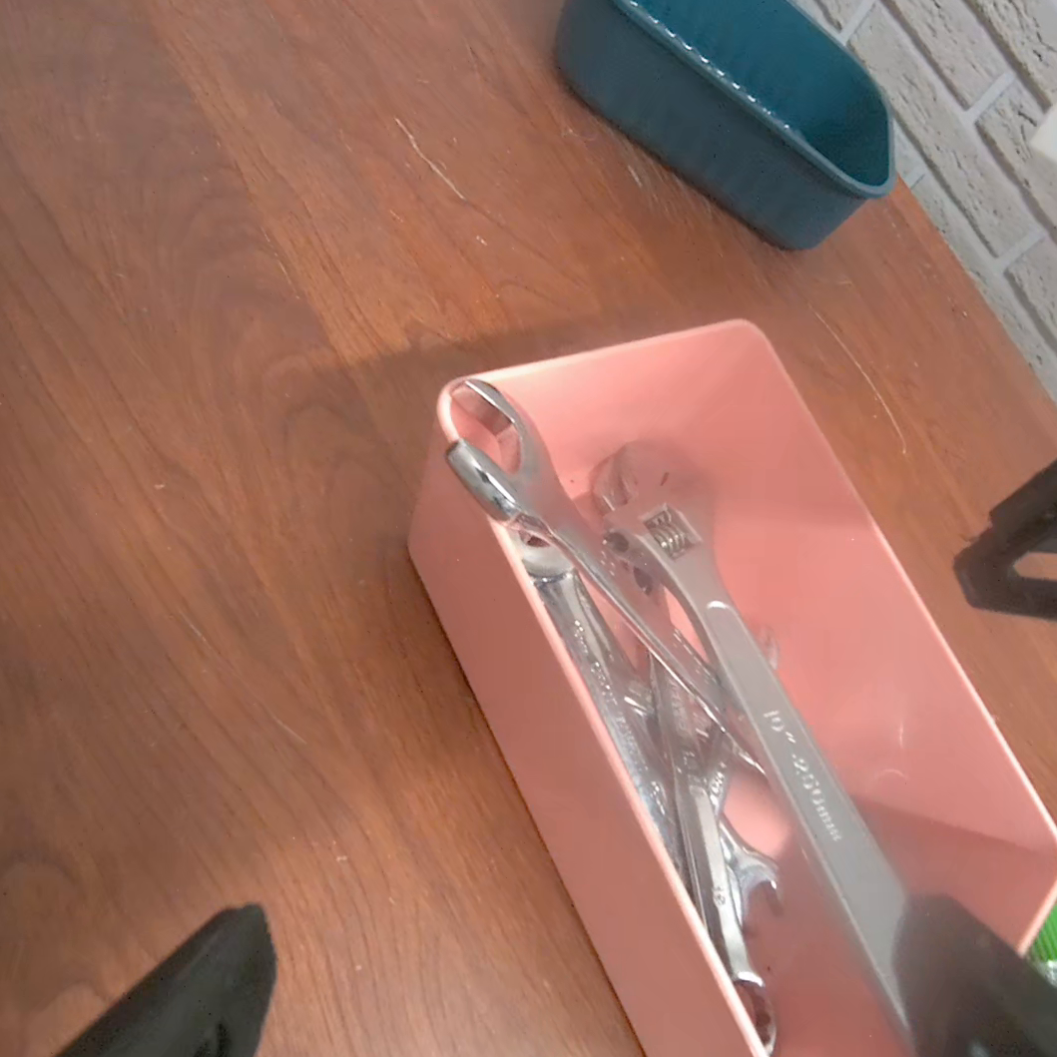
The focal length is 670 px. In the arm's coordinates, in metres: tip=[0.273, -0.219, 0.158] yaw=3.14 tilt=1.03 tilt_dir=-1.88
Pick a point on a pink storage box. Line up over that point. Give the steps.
Pink storage box: pixel (702, 389)
Where the gripper would land: (389, 915)
Offset right in the image ≈ 0.100 m
Offset up in the image ≈ 0.191 m
Image right, in the arm's axes = (cos(yaw), sin(yaw)) = (cos(3.14), sin(3.14)) = (-1.000, 0.002)
Image up, in the arm's axes = (-sin(yaw), cos(yaw)) = (-0.002, -1.000)
Move = offset right × image right + offset up × image up = 0.100 × (-1.000, 0.002) + 0.191 × (-0.002, -1.000) = (-0.100, -0.191) m
New position = tip + move = (0.273, -0.219) + (-0.100, -0.191) = (0.173, -0.410) m
Distance to move = √((-0.100)² + (-0.191)²) = 0.216 m
Lined up before moving (within 0.02 m)? 0.216 ≥ 0.02, so no
